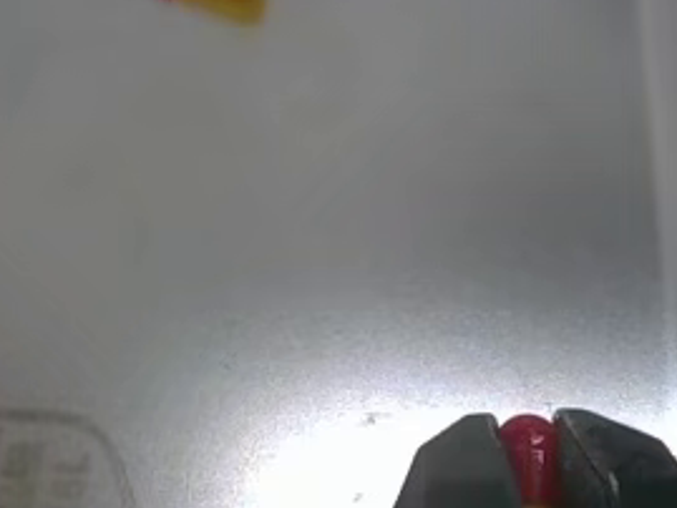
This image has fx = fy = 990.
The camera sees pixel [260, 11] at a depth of 14.3cm.
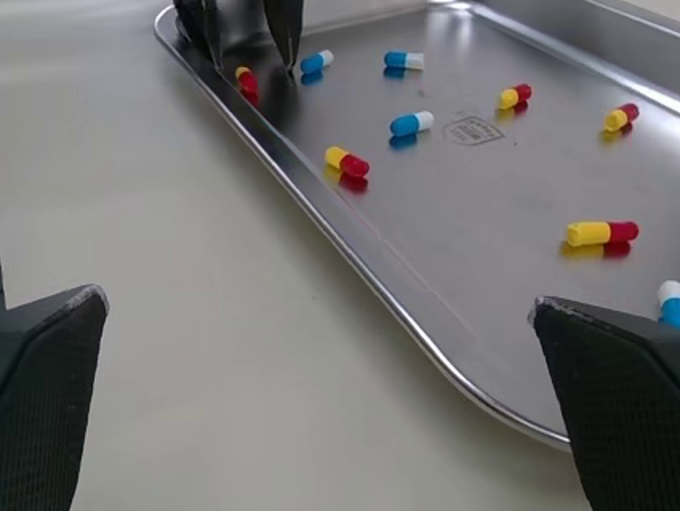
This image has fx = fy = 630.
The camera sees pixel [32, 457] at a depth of 6.6cm.
